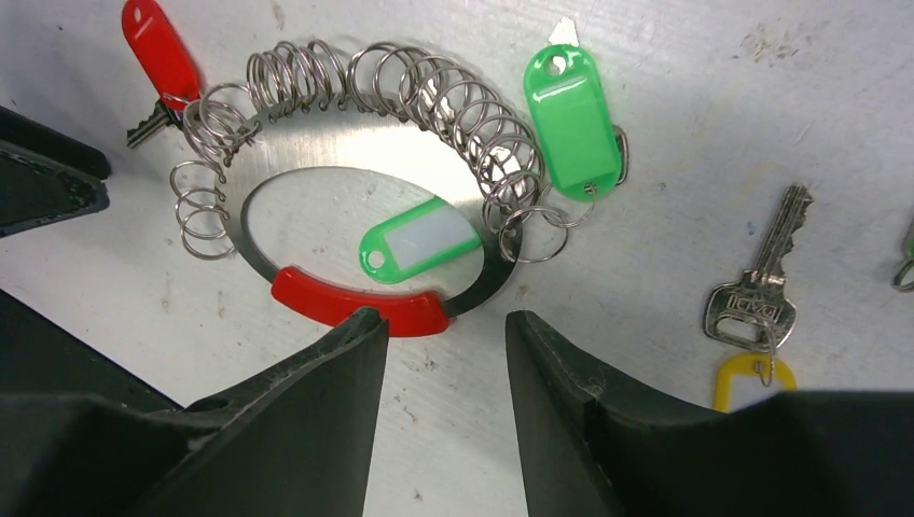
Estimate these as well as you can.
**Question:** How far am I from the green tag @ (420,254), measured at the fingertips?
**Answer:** Around 1.4 inches, I'd say.

